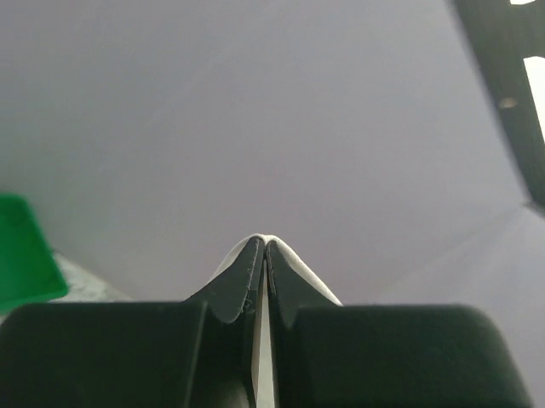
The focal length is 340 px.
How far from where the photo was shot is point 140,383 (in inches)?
1.13

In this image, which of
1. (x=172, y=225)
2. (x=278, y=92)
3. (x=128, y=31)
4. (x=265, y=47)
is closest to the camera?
(x=128, y=31)

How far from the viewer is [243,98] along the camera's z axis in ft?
2.210

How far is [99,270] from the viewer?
2.684 feet

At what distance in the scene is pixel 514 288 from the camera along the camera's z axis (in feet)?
2.691

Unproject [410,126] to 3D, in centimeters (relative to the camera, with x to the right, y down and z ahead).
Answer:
(33.6, -18.8, 76.9)

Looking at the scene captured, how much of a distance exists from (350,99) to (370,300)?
65.0cm

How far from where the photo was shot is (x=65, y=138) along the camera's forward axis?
0.645m

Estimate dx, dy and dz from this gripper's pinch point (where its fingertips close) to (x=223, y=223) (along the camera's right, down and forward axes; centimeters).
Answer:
(-10.2, 2.3, 67.3)

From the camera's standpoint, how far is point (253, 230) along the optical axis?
33.50 inches

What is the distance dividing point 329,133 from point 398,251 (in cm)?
44.9

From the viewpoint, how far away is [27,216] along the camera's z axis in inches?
27.27

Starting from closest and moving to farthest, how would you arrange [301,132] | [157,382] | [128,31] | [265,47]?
[157,382], [128,31], [265,47], [301,132]

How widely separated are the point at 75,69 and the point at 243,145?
0.342 meters

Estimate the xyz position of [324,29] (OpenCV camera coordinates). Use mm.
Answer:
(112, -339, 631)

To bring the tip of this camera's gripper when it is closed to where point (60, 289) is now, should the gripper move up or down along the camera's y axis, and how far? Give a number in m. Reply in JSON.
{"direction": "down", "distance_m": 0.145}

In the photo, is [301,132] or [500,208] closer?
[301,132]

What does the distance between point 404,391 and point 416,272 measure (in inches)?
42.83

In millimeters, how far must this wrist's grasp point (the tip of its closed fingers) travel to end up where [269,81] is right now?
582

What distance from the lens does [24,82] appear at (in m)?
0.580

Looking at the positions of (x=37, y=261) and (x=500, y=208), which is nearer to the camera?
(x=37, y=261)

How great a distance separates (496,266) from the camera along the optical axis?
0.875m

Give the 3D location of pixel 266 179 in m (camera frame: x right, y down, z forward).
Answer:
(0.001, -0.064, 0.782)

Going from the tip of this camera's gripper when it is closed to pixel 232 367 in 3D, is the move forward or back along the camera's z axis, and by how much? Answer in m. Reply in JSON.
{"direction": "back", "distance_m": 0.093}

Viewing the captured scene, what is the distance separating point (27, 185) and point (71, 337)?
80.1cm

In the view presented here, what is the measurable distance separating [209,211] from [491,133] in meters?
0.710
